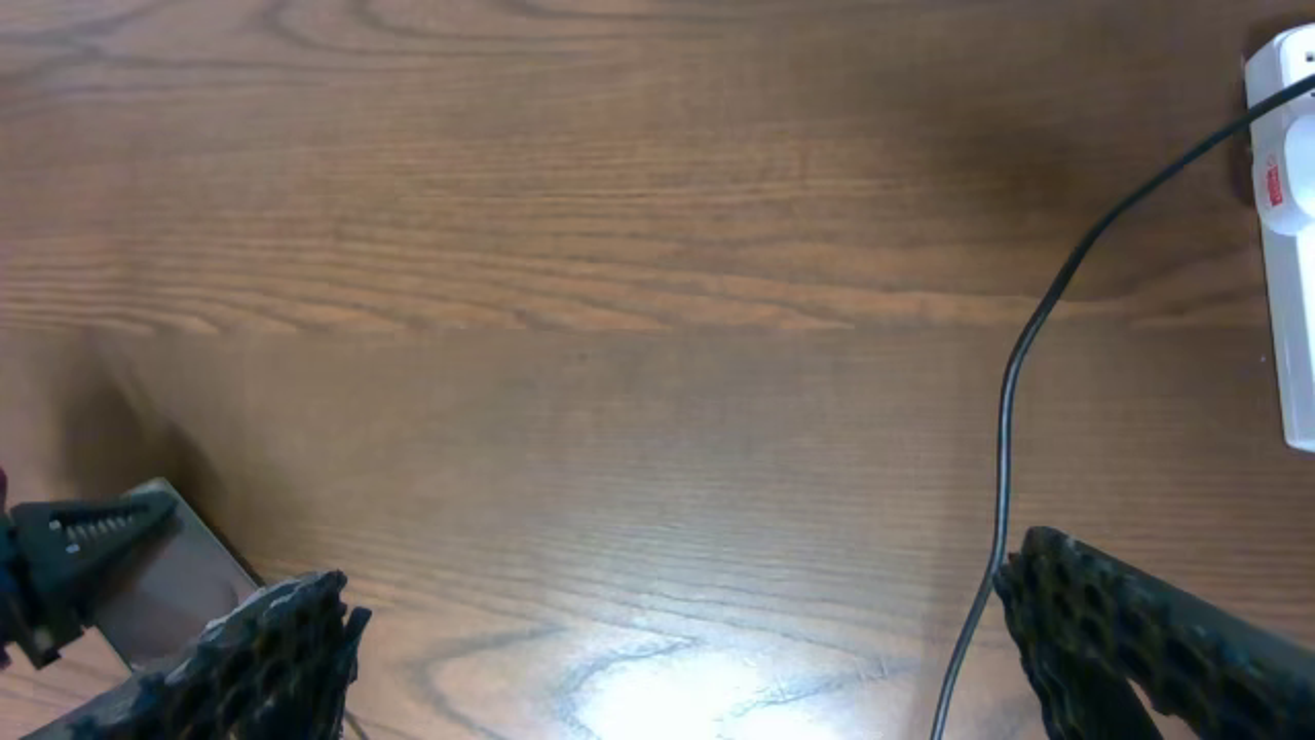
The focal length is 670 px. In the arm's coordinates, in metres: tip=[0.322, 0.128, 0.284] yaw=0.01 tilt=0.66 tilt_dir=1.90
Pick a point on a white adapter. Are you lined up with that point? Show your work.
White adapter: at (1281, 64)
Spot straight below the gripper: (777, 528)
Gap right in the image ~ 0.246 m
Gap up in the image ~ 0.222 m
Image right, in the arm's axes = (cos(yaw), sin(yaw)) = (cos(0.01), sin(0.01)) = (1.000, 0.010)
Image up, in the arm's axes = (-sin(yaw), cos(yaw)) = (-0.010, 1.000)
Move = gap right * image right + gap up * image up = 0.246 * (1.000, 0.010) + 0.222 * (-0.010, 1.000) = (0.244, 0.224) m
New position = tip + move = (0.322, 0.128) + (0.244, 0.224) = (0.566, 0.352) m
Distance to move = sqrt(0.244**2 + 0.224**2) = 0.331 m
Lined up (within 0.02 m)? 0.331 >= 0.02, so no
